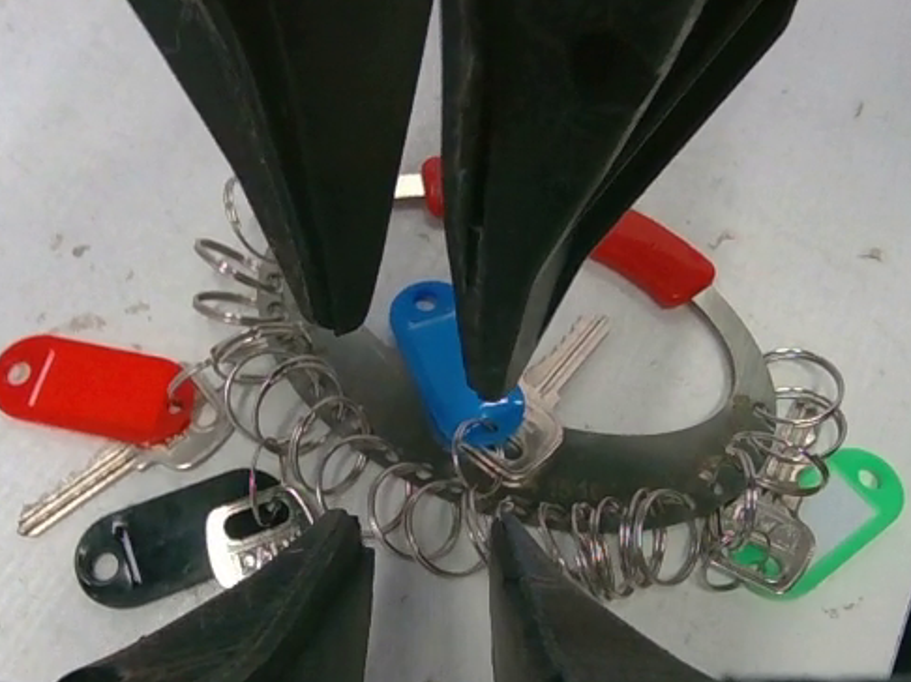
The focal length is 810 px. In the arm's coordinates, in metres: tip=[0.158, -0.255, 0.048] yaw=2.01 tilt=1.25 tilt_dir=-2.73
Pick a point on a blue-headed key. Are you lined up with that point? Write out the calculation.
Blue-headed key: at (424, 304)
Where the gripper would land if lowered straight down: (413, 568)
Offset right in the image ≈ 0.000 m
Offset up in the image ≈ 0.066 m
Image right, in the arm's axes = (cos(yaw), sin(yaw)) = (cos(2.01), sin(2.01)) = (-0.425, 0.905)
Image up, in the arm's axes = (-sin(yaw), cos(yaw)) = (-0.905, -0.425)
Move = offset right × image right + offset up × image up = 0.000 × (-0.425, 0.905) + 0.066 × (-0.905, -0.425) = (-0.060, -0.028) m
New position = tip + move = (0.158, -0.255) + (-0.060, -0.028) = (0.098, -0.283) m
Distance to move = √((-0.060)² + (-0.028)²) = 0.066 m
Lined up (within 0.02 m)? 0.066 ≥ 0.02, so no
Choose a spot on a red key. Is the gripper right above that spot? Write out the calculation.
Red key: at (66, 383)
Where the gripper would land if lowered straight down: (413, 568)
Offset right in the image ≈ -0.083 m
Offset up in the image ≈ 0.040 m
Image right, in the arm's axes = (cos(yaw), sin(yaw)) = (cos(2.01), sin(2.01)) = (-0.425, 0.905)
Image up, in the arm's axes = (-sin(yaw), cos(yaw)) = (-0.905, -0.425)
Move = offset right × image right + offset up × image up = -0.083 × (-0.425, 0.905) + 0.040 × (-0.905, -0.425) = (-0.001, -0.092) m
New position = tip + move = (0.158, -0.255) + (-0.001, -0.092) = (0.157, -0.347) m
Distance to move = √((-0.001)² + (-0.092)²) = 0.092 m
Lined up (within 0.02 m)? 0.092 ≥ 0.02, so no
